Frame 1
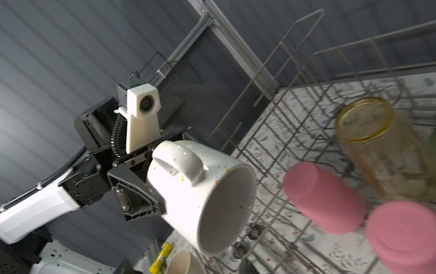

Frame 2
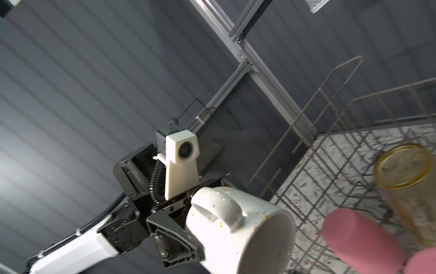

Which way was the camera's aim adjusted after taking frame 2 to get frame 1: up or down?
Down
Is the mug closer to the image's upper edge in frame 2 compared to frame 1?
No
